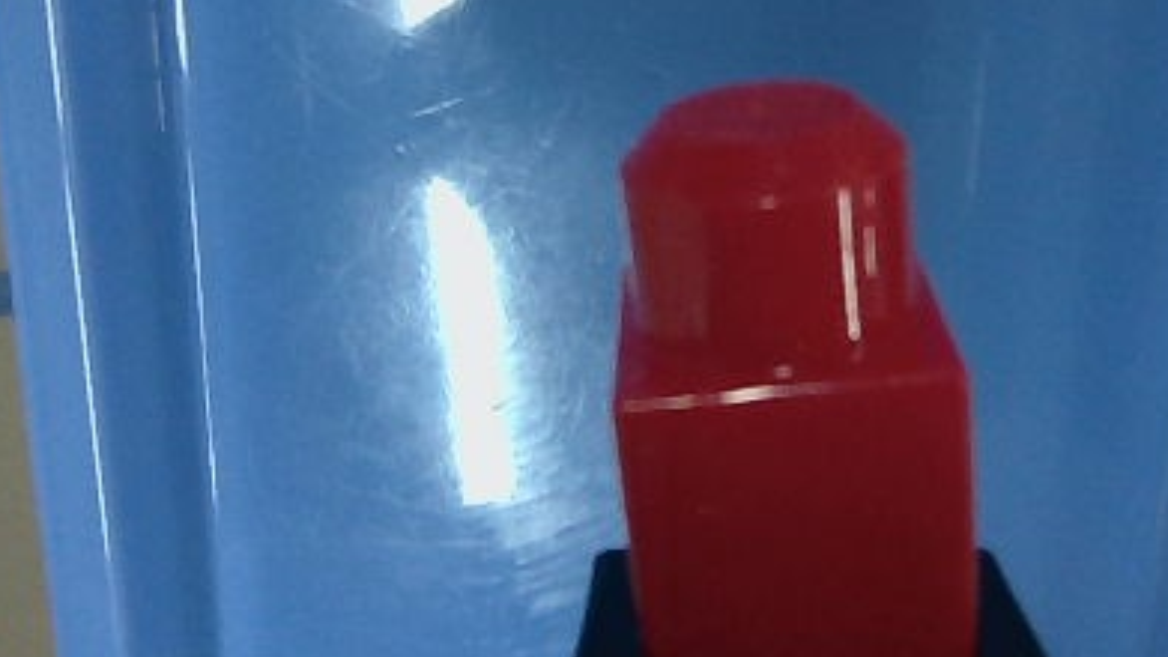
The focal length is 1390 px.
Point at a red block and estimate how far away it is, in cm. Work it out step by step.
Pixel: (793, 386)
Opposite edges: (616, 432), (965, 414)
Apparent size = √((965 − 616)² + (432 − 414)²) = 349 px
True size ≈ 3.0 cm
Distance = focal length × true size ÷ apparent size = 1390 × 3.0 ÷ 349 = 11.9 cm
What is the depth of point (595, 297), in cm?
28.6
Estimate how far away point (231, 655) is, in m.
0.302
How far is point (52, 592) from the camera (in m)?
0.264
